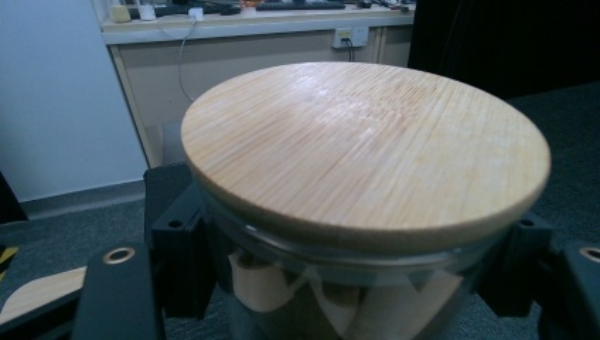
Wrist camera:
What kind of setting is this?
It looks like an indoor workspace with a cluttered bench and a grey carpet.
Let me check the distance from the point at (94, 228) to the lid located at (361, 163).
1.53m
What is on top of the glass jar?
a round wooden lid
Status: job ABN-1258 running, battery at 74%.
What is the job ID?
ABN-1258
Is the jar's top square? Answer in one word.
No
